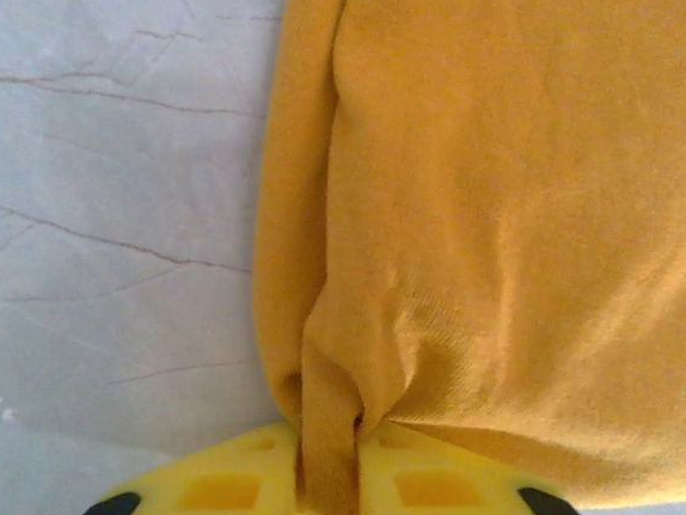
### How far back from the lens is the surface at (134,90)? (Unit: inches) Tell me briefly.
Around 2.7 inches.

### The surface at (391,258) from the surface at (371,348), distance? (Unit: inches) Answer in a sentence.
I get 0.6 inches.

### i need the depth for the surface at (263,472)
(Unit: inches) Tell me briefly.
2.7 inches or so.

